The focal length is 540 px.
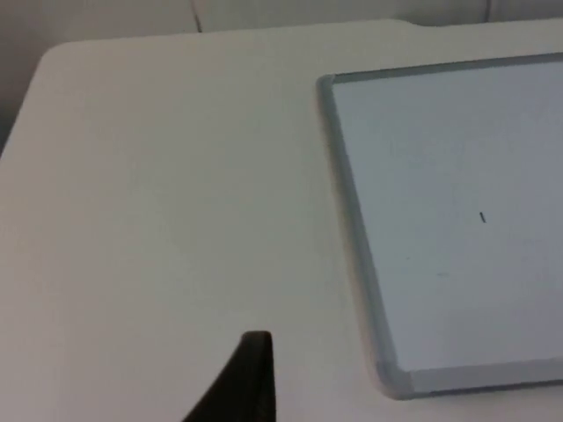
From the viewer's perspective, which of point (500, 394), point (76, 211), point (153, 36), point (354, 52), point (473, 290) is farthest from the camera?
point (153, 36)

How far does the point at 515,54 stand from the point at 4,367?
2.085 feet

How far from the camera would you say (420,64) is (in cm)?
65.7

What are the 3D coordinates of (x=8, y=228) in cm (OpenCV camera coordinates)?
(-25.9, 0.7, 51.0)

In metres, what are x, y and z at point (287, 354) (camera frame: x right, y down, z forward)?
(0.002, 0.103, 0.414)

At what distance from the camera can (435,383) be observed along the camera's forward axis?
1.290ft

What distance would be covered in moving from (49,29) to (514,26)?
1.986 ft

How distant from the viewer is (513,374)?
1.298 ft

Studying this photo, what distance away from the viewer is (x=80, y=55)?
70.2 cm

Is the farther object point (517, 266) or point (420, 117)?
point (420, 117)

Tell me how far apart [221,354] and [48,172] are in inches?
11.21

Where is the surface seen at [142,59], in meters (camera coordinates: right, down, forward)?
(-0.182, -0.205, 0.691)

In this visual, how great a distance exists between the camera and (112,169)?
55.9 cm

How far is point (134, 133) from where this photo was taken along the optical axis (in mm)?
595

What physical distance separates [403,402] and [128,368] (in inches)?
8.06

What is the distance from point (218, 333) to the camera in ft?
1.406

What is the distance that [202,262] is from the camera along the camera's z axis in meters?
0.475

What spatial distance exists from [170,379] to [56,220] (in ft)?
0.681

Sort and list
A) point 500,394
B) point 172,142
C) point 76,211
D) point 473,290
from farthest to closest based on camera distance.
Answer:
1. point 172,142
2. point 76,211
3. point 473,290
4. point 500,394

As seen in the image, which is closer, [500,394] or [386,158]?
[500,394]

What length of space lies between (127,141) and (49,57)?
0.216m

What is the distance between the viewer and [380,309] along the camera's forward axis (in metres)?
0.436

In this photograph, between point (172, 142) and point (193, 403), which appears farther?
point (172, 142)
